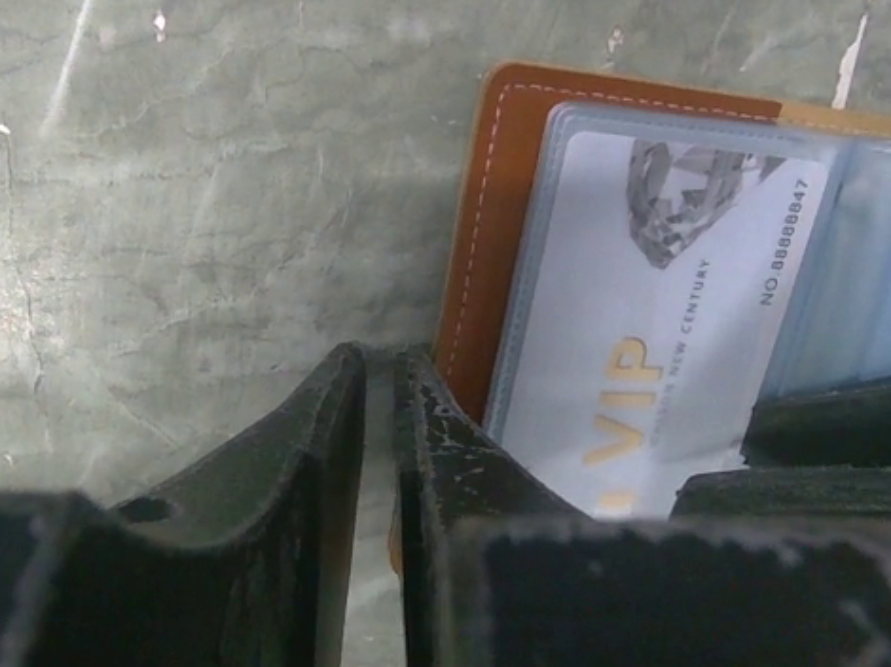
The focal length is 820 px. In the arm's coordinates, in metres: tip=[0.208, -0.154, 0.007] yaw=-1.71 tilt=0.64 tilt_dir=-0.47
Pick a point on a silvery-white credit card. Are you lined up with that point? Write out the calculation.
Silvery-white credit card: pixel (677, 199)
Spot straight below the gripper: (373, 351)
Error right in the image ≈ 0.052 m
Error up in the image ≈ 0.030 m
Image right, in the arm's axes = (cos(yaw), sin(yaw)) = (cos(-1.71), sin(-1.71)) = (-0.139, -0.990)
Image up, in the arm's axes = (-sin(yaw), cos(yaw)) = (0.990, -0.139)
Move = error right × image right + error up × image up = 0.052 × (-0.139, -0.990) + 0.030 × (0.990, -0.139) = (0.022, -0.056) m
New position = tip + move = (0.208, -0.154) + (0.022, -0.056) = (0.230, -0.210) m
Distance to move = √(0.022² + (-0.056)²) = 0.060 m
Lined up (within 0.02 m)? 0.060 ≥ 0.02, so no
